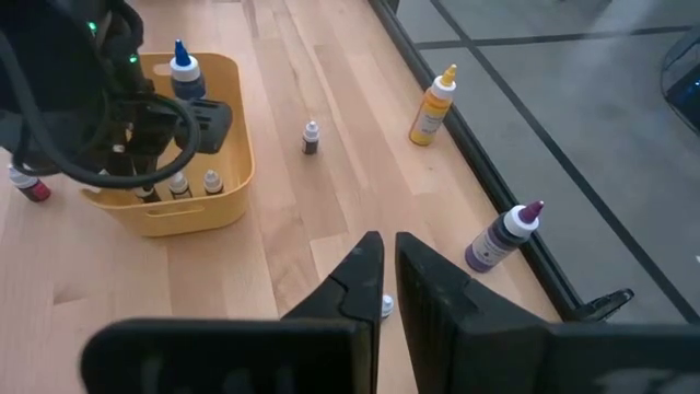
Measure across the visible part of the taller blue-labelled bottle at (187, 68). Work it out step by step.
Physical span ≈ 2.8 cm
Endpoints: (171, 72), (198, 67)
Apparent span = √((198 − 171)² + (72 − 67)²) = 27 px
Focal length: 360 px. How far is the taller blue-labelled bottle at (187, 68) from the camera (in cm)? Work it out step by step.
Distance from the camera = focal length × physical span / apparent span = 360 × 2.8 / 27 = 37.3 cm
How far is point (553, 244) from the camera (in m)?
1.434
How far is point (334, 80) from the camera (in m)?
0.544
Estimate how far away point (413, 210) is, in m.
0.430
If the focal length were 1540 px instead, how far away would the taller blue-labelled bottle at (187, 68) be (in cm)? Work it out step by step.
Distance from the camera = focal length × physical span / apparent span = 1540 × 2.8 / 27 = 159.7 cm
